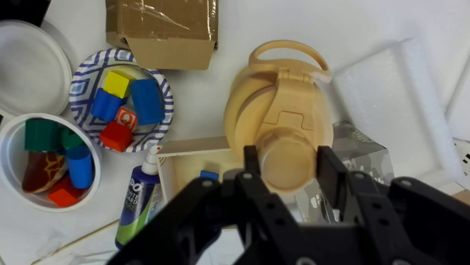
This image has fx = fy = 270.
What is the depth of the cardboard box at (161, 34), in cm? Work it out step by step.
Physical size ≈ 14.3 cm
Opposite edges: (106, 34), (217, 34)
Size in pixels = 217 − 106 = 111 px
Distance from the camera = focal length × physical size / size in pixels = 270 × 14.3 / 111 = 34.8 cm
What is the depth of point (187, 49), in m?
0.344
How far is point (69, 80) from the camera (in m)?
0.394
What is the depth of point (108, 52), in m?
0.360
